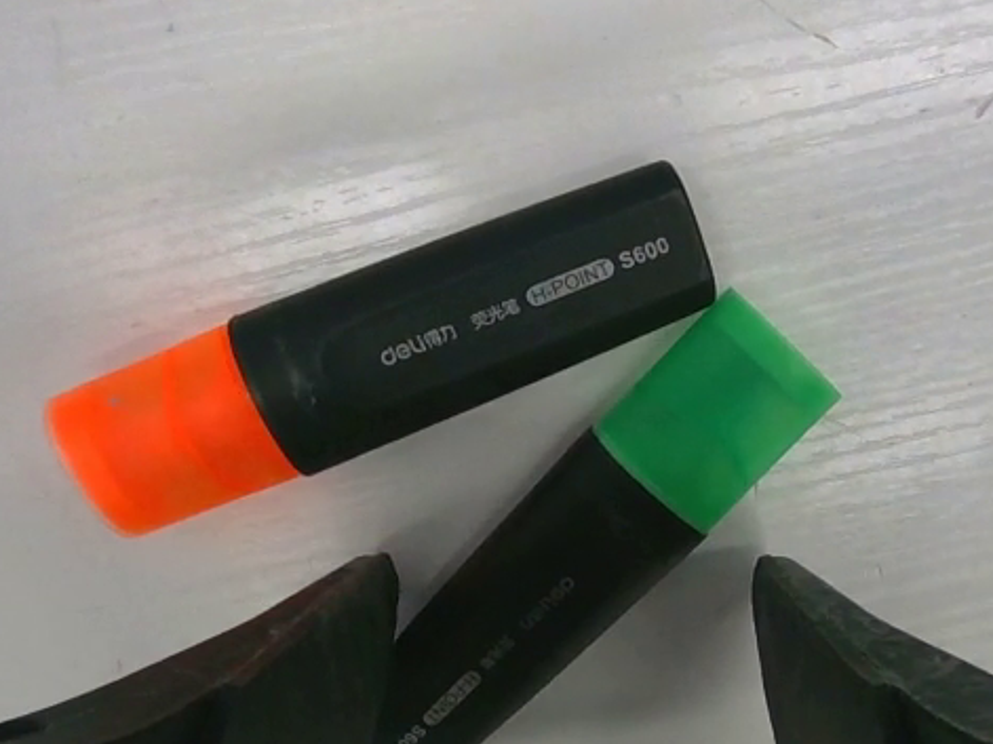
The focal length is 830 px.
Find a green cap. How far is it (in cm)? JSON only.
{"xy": [724, 412], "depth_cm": 13.0}
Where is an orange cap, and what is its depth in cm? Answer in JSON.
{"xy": [146, 431], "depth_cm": 12.6}
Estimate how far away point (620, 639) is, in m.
0.156
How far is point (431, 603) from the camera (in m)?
0.145
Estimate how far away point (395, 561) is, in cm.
14.9
